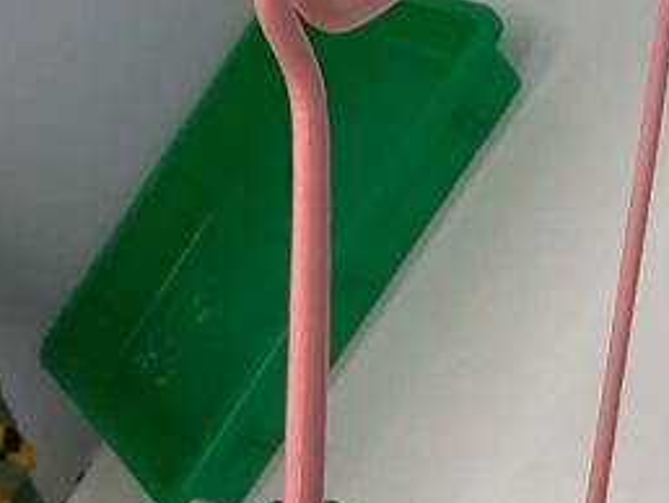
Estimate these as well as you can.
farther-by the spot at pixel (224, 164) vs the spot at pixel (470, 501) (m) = 0.280
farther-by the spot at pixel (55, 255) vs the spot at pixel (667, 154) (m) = 0.229
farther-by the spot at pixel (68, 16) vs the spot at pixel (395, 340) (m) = 0.114
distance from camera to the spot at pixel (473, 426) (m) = 0.575
